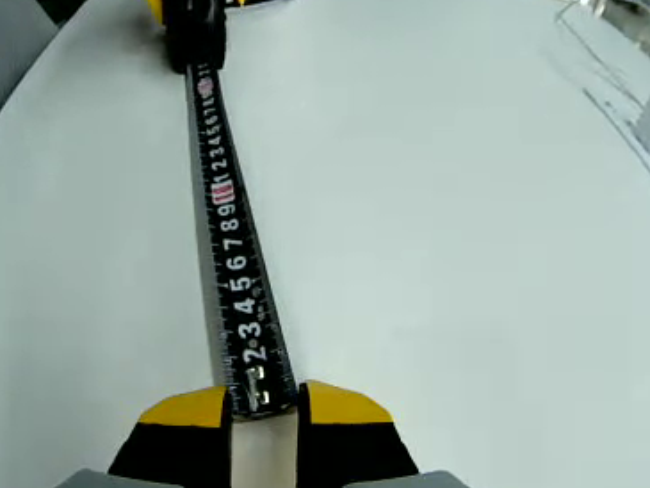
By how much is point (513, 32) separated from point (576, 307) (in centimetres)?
38.5

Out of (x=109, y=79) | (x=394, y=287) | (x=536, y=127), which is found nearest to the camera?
(x=394, y=287)

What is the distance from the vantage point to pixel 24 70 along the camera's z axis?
0.832ft

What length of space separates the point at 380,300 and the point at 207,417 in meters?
0.098

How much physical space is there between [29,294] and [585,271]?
0.981 ft

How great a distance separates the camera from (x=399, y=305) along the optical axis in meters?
0.165

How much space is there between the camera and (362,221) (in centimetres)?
18.7

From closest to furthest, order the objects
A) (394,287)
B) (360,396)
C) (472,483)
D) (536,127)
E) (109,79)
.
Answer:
(360,396)
(472,483)
(394,287)
(109,79)
(536,127)

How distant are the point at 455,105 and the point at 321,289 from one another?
18.5cm

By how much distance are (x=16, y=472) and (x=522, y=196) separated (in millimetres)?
299

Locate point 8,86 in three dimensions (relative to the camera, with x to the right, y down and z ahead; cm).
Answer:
(-29.1, -14.0, 23.5)

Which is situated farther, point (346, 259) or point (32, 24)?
point (32, 24)

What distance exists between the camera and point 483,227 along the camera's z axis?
197 millimetres

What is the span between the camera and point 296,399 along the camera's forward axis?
120mm

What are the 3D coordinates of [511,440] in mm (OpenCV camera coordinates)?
(84, 87, 134)

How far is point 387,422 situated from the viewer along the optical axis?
0.089m

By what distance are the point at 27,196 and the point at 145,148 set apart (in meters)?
0.078

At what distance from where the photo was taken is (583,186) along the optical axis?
233mm

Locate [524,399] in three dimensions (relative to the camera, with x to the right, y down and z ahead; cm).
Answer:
(9.3, 7.3, 14.5)

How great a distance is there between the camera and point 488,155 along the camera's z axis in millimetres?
232

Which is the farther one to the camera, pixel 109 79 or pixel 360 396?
pixel 109 79

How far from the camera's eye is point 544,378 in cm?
15.2

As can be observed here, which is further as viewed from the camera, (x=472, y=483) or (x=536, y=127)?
(x=536, y=127)
